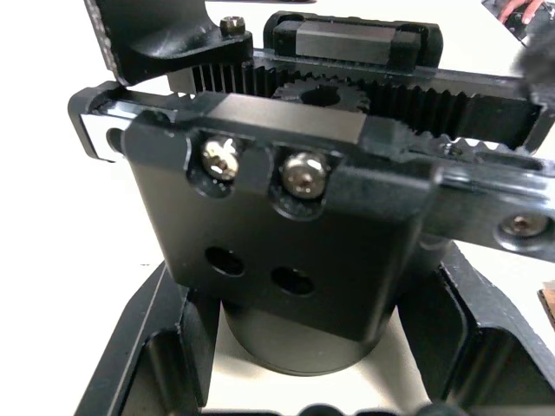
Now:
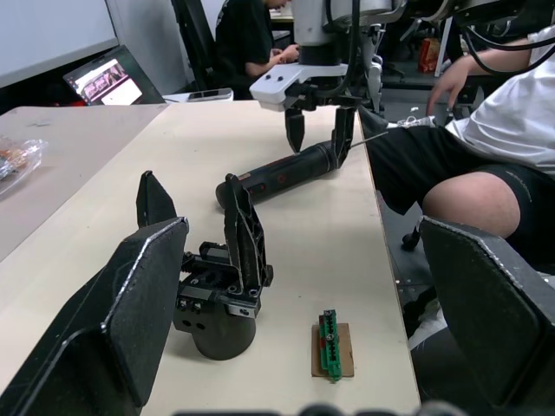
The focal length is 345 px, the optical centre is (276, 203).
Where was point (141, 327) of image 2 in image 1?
on the gripper
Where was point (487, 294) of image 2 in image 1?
on the gripper
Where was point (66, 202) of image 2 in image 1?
out of view
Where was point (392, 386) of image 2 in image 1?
out of view
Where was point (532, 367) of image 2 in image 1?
on the gripper
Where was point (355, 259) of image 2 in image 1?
out of view
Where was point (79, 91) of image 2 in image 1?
out of view
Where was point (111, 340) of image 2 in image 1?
on the gripper
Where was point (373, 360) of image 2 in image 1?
out of view
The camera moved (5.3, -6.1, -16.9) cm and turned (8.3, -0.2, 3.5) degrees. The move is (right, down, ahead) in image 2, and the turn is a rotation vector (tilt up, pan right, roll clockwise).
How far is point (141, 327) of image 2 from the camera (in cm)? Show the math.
In image 1: it moves with the camera, so can't triangulate
Depth by eye: about 6.9 cm
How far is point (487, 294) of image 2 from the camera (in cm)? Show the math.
In image 1: it moves with the camera, so can't triangulate
Depth by eye: about 7.0 cm
